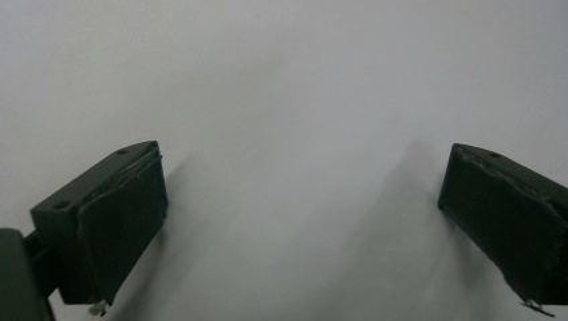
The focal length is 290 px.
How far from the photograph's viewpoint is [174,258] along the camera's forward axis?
9.1 cm

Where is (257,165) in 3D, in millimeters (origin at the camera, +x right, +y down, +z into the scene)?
(-10, 2, 106)

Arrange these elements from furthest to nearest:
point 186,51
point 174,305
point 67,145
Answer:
1. point 186,51
2. point 67,145
3. point 174,305

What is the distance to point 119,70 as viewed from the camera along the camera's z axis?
12.2cm

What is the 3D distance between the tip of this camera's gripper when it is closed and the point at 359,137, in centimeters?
2.2

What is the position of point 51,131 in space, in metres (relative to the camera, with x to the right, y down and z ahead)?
(-0.088, -0.011, 0.109)

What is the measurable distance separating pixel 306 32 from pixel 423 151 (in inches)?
2.96

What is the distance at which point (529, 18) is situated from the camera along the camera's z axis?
5.73 inches

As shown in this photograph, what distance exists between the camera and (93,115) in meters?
0.113

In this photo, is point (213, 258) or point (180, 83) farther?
point (180, 83)

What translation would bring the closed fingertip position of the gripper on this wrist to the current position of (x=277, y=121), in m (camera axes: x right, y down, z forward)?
(-0.012, -0.018, 0.003)

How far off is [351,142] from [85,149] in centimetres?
9.9

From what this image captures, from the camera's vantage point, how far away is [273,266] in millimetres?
89

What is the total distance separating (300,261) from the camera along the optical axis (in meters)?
0.090

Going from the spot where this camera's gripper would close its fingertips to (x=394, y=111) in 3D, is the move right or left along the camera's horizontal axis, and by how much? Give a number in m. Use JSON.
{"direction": "right", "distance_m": 0.035}

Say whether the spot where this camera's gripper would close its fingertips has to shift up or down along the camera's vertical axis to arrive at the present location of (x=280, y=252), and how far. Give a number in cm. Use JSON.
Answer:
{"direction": "down", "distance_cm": 2.7}

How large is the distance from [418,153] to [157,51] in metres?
0.118

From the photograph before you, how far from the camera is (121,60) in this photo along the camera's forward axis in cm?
12.4

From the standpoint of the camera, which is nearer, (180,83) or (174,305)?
(174,305)

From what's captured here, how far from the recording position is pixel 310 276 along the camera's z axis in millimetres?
89

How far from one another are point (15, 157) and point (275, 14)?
119mm

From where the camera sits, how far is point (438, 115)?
0.388 feet

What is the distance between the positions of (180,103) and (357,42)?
3.30 inches

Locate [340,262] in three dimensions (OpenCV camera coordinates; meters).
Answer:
(0.018, 0.032, 0.091)

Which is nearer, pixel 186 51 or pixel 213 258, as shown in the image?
pixel 213 258

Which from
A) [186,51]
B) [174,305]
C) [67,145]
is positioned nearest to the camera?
[174,305]

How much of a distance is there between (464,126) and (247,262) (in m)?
0.099
